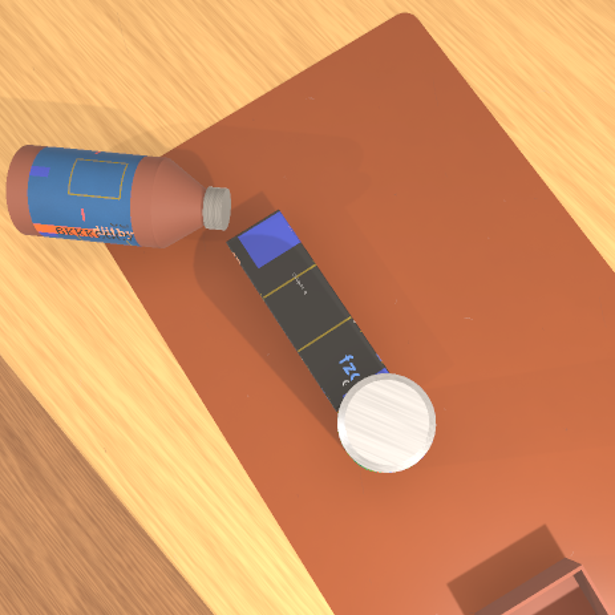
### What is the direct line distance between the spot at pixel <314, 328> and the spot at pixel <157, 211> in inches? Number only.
5.3

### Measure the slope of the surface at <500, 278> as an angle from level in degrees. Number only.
0

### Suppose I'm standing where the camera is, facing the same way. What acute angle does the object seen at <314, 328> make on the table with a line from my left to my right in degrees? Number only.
57

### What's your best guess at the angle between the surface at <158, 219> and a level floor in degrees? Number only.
53

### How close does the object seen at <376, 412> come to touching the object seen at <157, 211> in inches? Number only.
6.1

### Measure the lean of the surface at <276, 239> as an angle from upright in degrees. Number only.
90

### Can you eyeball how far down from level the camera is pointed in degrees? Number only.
76

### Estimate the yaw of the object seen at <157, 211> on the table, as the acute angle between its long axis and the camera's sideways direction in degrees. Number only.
7

